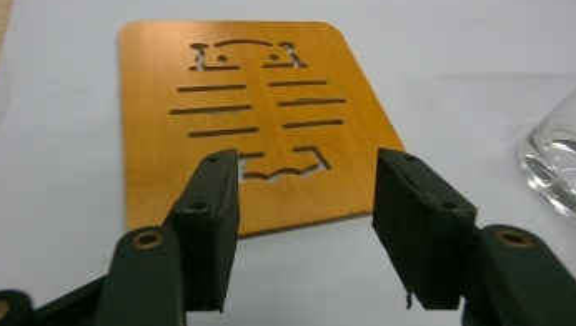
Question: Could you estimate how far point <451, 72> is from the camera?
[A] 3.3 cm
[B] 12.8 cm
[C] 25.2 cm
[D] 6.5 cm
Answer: C

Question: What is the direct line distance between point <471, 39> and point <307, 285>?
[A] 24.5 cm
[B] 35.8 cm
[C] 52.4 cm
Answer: A

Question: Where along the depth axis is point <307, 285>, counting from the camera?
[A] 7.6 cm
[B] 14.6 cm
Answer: B

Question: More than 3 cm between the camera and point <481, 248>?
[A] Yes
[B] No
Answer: A

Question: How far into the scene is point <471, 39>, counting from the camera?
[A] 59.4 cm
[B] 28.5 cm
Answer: B

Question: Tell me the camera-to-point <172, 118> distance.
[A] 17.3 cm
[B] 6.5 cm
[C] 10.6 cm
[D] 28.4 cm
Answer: A

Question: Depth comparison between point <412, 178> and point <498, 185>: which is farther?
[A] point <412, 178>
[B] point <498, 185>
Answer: B

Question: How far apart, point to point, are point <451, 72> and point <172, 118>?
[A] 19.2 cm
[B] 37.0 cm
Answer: A

